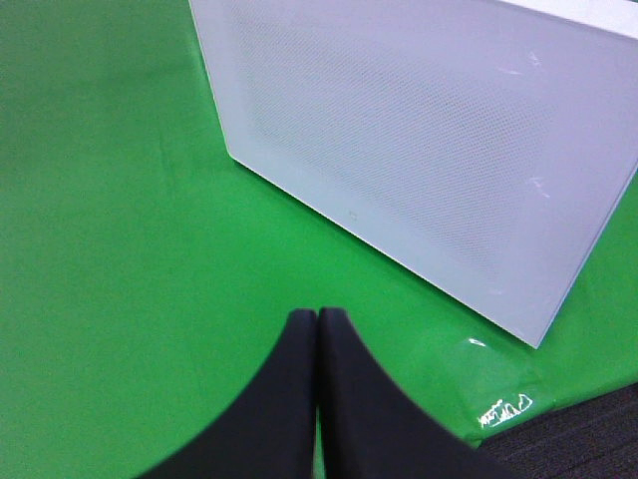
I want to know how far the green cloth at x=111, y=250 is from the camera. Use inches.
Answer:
It's 18.3 in away.
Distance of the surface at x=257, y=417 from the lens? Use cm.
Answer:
I'd say 7.3 cm.
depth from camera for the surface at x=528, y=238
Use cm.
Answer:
Around 29.9 cm.
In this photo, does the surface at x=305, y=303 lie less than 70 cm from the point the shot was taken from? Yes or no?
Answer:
Yes
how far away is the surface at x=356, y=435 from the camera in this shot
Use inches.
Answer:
Its depth is about 2.7 in.
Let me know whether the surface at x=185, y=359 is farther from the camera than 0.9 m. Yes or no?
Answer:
No
